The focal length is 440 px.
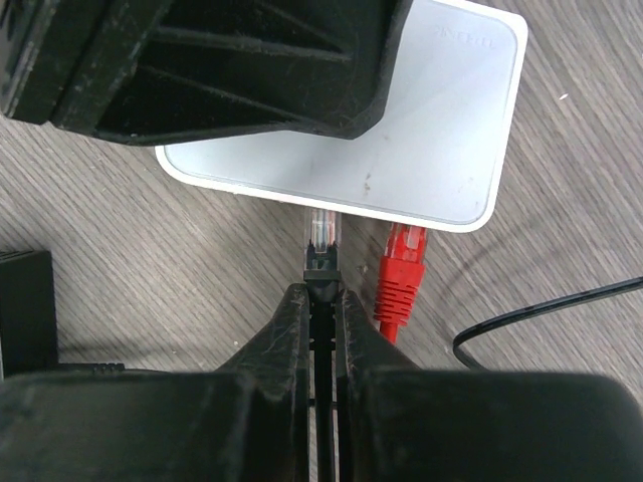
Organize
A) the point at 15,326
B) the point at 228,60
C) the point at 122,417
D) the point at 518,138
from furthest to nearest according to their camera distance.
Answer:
the point at 518,138 → the point at 15,326 → the point at 228,60 → the point at 122,417

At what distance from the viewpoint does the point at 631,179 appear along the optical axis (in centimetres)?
16.4

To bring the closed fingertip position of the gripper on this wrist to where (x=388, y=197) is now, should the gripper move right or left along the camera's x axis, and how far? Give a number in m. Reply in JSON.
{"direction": "right", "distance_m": 0.019}

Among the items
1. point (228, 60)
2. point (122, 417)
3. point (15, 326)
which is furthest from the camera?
point (15, 326)

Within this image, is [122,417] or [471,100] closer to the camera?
[122,417]

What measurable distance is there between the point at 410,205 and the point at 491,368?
0.261 feet

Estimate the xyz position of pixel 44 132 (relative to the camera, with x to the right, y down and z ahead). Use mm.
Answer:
(-88, -35, 141)

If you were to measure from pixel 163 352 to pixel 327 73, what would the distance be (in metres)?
0.110

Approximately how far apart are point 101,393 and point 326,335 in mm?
68

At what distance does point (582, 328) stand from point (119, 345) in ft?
0.570

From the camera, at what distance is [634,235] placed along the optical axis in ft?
0.545

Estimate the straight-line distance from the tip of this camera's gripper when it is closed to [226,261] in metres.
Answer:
0.036

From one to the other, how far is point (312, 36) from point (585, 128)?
0.418ft

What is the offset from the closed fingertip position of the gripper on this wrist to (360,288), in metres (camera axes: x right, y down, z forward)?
(0.013, -0.003, 0.007)

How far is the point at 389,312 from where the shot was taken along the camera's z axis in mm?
142

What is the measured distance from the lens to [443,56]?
0.127 metres

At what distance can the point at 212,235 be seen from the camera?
0.149m

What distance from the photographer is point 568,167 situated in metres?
0.160

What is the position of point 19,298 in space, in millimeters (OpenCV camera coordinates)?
(-88, 17, 128)

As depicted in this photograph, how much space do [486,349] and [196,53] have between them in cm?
14.3

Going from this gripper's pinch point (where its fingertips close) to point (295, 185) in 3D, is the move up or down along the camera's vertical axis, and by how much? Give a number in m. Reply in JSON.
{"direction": "up", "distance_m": 0.036}

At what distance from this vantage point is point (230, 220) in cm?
15.0

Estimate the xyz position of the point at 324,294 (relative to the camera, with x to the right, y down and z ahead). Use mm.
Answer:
(1, 16, 126)

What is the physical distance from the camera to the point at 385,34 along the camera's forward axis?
8.9 centimetres

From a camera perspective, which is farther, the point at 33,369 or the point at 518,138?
the point at 518,138

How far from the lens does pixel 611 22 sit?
0.157m

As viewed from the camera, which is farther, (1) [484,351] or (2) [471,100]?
(1) [484,351]
